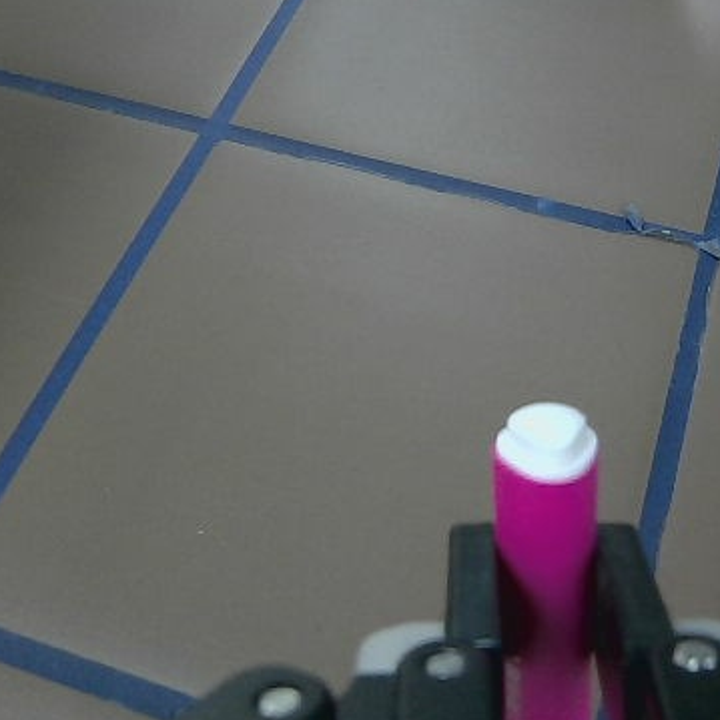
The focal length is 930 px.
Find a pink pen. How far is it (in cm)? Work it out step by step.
Location: (546, 446)
Endpoints: (502, 565), (592, 565)
Span in pixels = 592 − 502 = 90 px
True span ≈ 1.4 cm
Depth = focal length × true span ÷ span in pixels = 930 × 1.4 ÷ 90 = 14.5 cm
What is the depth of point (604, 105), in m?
0.468
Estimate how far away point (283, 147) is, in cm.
45.4
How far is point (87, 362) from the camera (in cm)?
38.9
